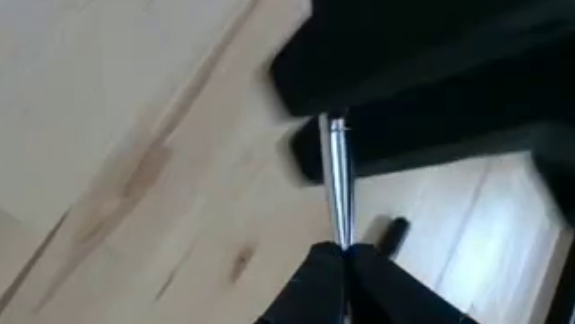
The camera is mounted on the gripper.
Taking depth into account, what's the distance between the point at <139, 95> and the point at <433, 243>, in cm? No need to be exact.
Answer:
about 22 cm
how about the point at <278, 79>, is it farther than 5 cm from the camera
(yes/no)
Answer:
yes
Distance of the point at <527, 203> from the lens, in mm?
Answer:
about 452 mm
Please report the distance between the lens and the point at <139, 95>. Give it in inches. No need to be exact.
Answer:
about 10 in
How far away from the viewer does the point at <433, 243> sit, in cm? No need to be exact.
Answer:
about 38 cm
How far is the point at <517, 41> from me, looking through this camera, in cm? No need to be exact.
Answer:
about 10 cm
